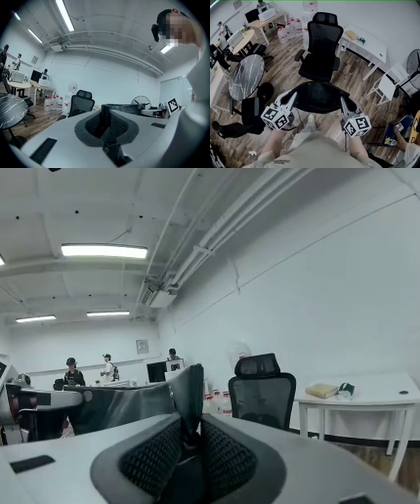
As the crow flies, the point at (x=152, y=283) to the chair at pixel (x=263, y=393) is 3.50 metres.
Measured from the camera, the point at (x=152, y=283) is 3.47 metres away.
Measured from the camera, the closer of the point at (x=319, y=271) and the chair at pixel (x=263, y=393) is the chair at pixel (x=263, y=393).
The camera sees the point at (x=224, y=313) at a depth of 2.68 metres.
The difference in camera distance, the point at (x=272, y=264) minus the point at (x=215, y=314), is -1.04 metres.
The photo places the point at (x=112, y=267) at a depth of 2.75 metres.
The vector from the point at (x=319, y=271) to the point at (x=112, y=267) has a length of 3.73 metres.
